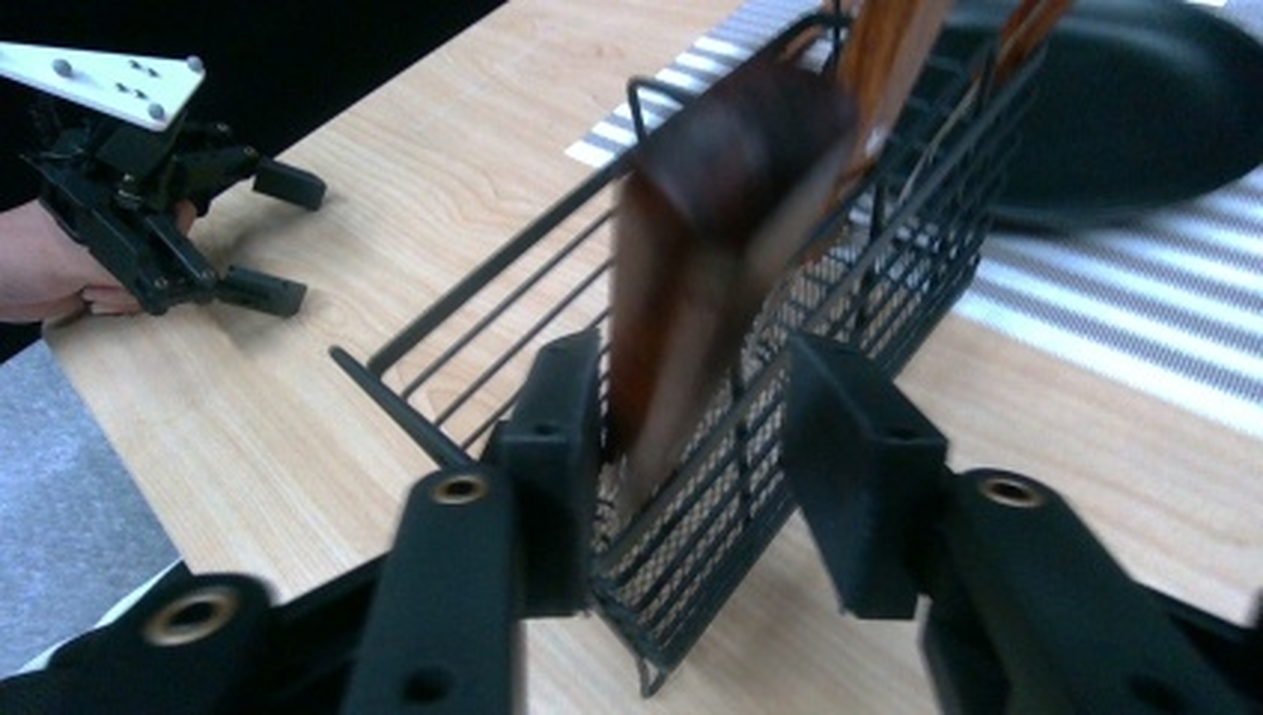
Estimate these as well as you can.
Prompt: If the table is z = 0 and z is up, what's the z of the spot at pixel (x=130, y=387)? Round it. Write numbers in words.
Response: Zero centimetres

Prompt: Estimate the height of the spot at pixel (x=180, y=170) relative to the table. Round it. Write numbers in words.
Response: Seven centimetres

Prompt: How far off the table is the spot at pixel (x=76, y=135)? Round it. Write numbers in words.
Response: Eleven centimetres

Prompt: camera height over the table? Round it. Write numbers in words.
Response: Twenty-four centimetres

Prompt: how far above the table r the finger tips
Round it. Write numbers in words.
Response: Fifteen centimetres

